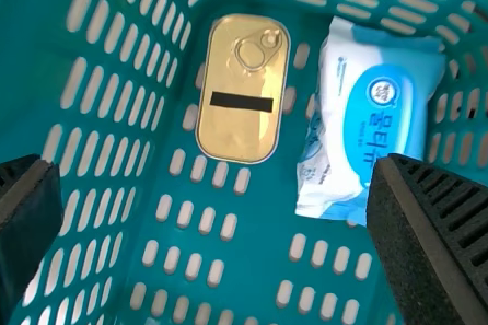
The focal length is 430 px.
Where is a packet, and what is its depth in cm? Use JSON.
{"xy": [370, 119], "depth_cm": 28.5}
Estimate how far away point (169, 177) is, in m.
0.34
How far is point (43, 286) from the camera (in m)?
0.23
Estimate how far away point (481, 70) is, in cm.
27.1
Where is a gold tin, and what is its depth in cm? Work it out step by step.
Location: (242, 88)
Edges: (232, 161), (253, 15)
Apparent size = √((253 − 232)² + (161 − 15)²) = 148 px
Physical size ≈ 10.2 cm
Depth = focal length × physical size ÷ apparent size = 430 × 10.2 ÷ 148 = 29.6 cm
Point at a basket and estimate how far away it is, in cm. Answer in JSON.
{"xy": [4, 59], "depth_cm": 15.3}
